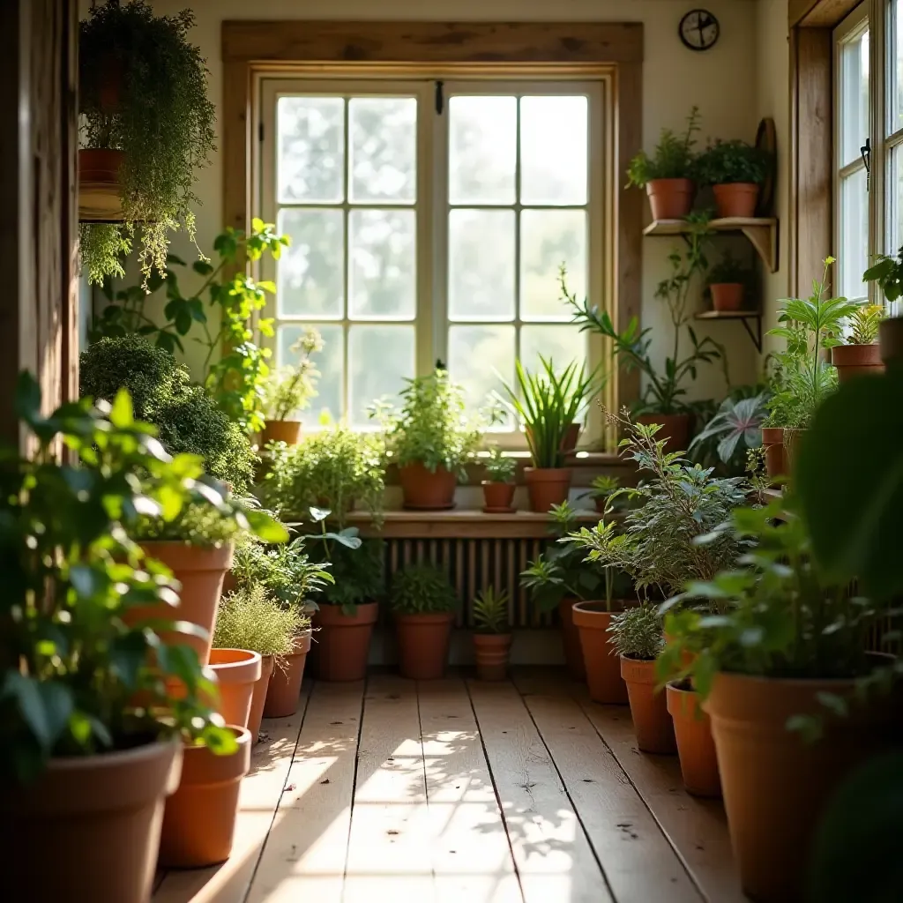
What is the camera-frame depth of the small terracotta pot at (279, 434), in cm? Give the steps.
Edges: (261, 432), (299, 432)
True span parallel to the image plane ≈ 15.4 cm
Span in the image = 299 - 261 = 38 px
Focal length ≈ 1150 px
Distance from the camera = focal length * true span / span in the image = 1150 * 15.4 / 38 = 466.1 cm
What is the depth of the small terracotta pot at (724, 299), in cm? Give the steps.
Edges: (710, 296), (743, 296)
True span parallel to the image plane ≈ 13.0 cm
Span in the image = 743 - 710 = 33 px
Distance from the camera = focal length * true span / span in the image = 1150 * 13.0 / 33 = 453.0 cm
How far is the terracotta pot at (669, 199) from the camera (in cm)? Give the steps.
Edges: (645, 188), (693, 188)
True span parallel to the image plane ≈ 19.0 cm
Span in the image = 693 - 645 = 48 px
Distance from the camera = focal length * true span / span in the image = 1150 * 19.0 / 48 = 455.2 cm
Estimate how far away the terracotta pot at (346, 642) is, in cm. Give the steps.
Edges: (340, 605), (340, 682)
True span parallel to the image plane ≈ 29.7 cm
Span in the image = 682 - 605 = 77 px
Distance from the camera = focal length * true span / span in the image = 1150 * 29.7 / 77 = 443.6 cm
